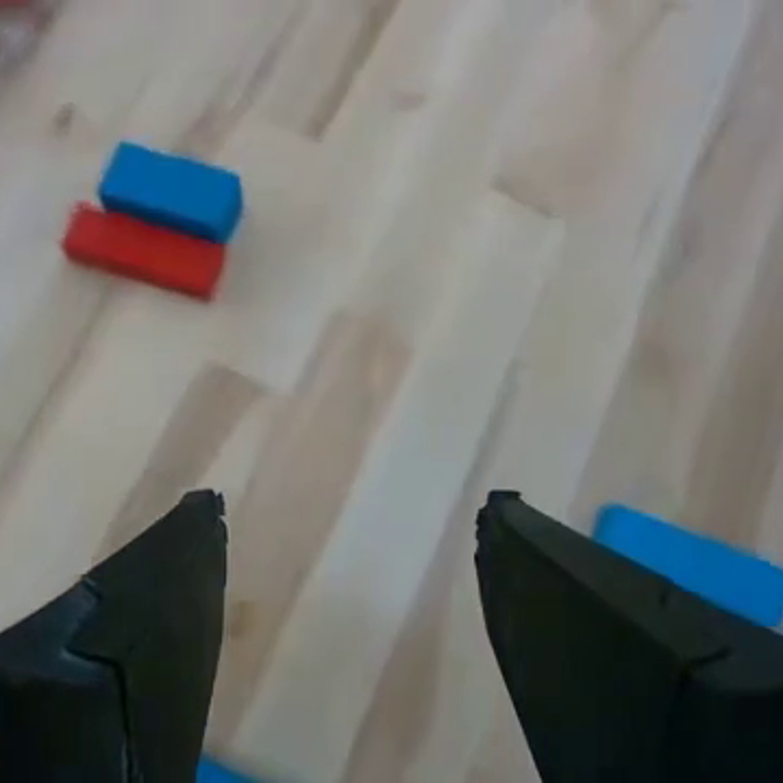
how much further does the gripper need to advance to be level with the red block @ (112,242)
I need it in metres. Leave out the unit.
0.236
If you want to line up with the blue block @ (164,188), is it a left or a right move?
left
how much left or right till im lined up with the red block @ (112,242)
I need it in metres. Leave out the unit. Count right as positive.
-0.093
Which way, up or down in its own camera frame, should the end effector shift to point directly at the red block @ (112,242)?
up
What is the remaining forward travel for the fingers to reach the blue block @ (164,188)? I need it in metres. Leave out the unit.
0.237
